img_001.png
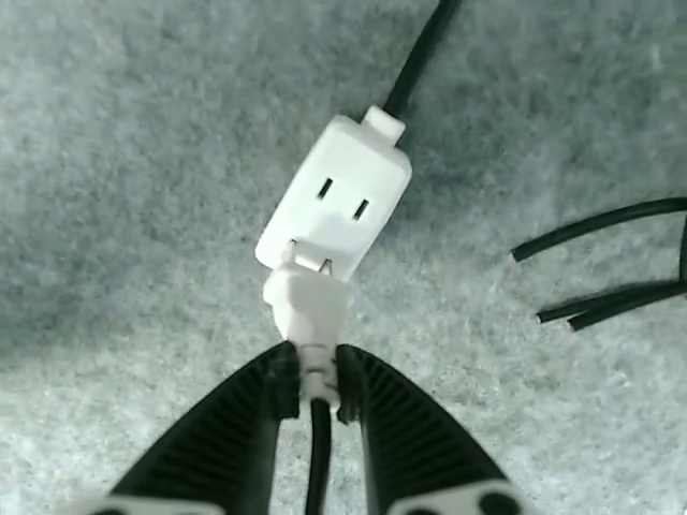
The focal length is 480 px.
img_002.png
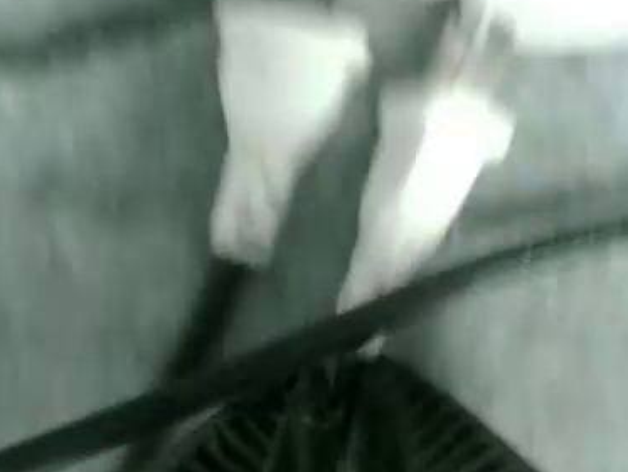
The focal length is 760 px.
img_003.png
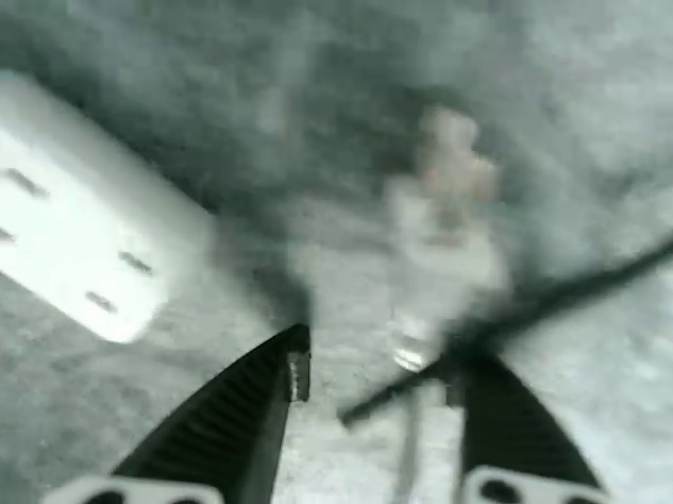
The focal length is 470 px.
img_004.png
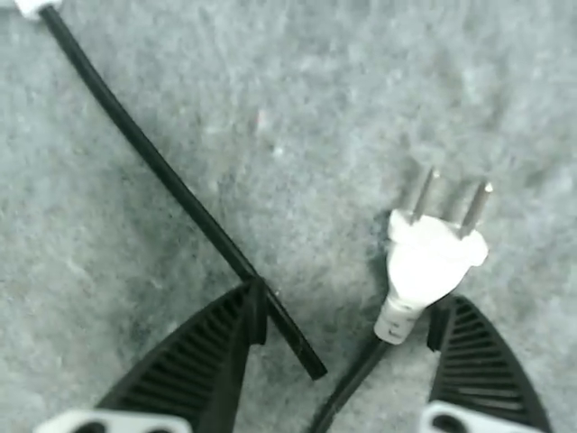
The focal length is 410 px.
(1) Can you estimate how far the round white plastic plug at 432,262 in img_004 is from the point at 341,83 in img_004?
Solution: around 5.0 cm
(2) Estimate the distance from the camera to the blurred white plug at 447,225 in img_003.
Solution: around 9.5 cm
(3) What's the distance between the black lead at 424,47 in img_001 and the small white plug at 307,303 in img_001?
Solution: around 7.5 cm
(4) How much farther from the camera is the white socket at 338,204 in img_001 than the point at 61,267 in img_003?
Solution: 3.7 cm
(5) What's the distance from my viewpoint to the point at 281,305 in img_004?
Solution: around 12.7 cm
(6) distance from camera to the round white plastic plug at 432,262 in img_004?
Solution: around 10.3 cm
